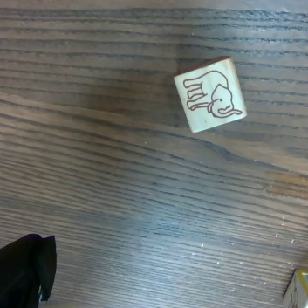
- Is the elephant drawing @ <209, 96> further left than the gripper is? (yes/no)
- No.
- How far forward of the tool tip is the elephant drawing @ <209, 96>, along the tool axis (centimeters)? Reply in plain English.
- The fingertips would draw even with the elephant drawing @ <209, 96> after a forward move of 6.6 cm.
